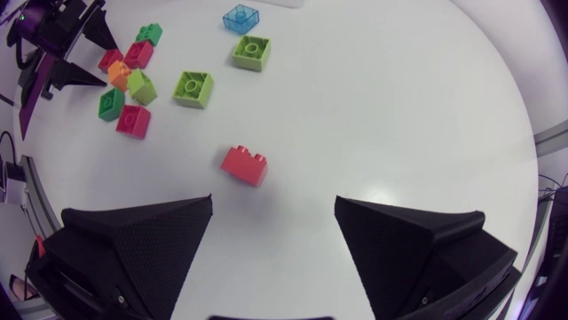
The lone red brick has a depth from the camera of 15.3 cm.
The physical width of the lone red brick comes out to 2.2 cm.
